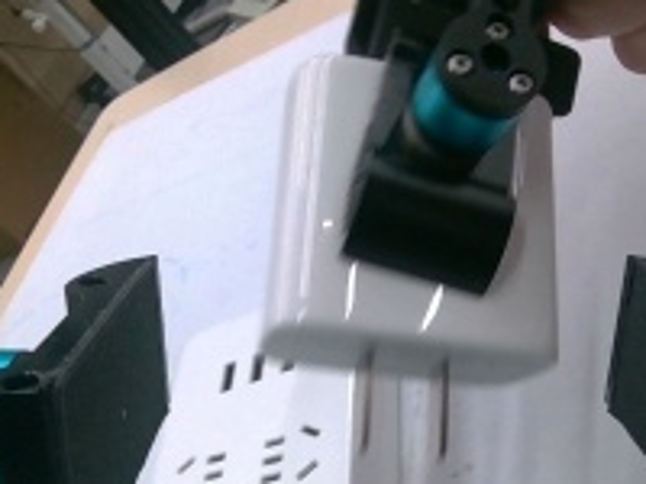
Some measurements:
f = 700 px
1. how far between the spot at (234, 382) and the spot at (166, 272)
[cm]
16.2 cm
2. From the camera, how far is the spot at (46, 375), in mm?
76 mm
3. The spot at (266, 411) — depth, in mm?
238 mm
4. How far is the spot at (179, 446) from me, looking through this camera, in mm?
252 mm
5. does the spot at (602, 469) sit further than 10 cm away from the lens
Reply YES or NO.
YES
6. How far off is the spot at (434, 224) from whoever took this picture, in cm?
10.5 cm
